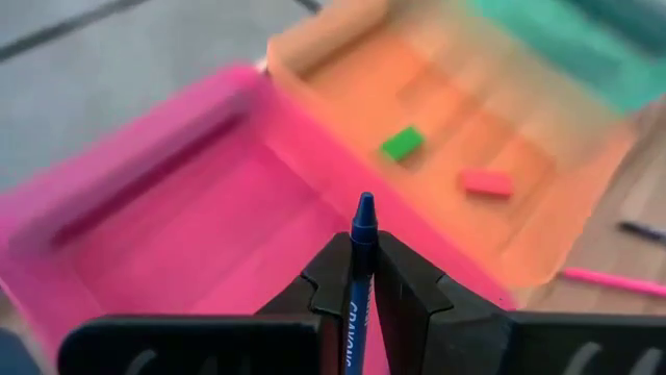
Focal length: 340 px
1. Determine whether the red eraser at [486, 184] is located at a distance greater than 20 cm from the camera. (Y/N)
Y
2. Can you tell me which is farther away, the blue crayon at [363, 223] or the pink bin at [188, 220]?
The more distant is the pink bin.
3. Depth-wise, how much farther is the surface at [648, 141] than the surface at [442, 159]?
by 5.0 cm
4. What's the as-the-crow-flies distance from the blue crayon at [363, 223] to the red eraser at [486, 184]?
Around 23.6 cm.
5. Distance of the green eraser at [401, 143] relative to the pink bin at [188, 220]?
~18.7 cm
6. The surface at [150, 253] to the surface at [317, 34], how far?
Roughly 22.2 cm.
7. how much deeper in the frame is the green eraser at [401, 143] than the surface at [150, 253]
The green eraser at [401, 143] sits 6.1 cm further back.
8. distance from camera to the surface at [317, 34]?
The camera is 29.3 cm from the surface at [317, 34].
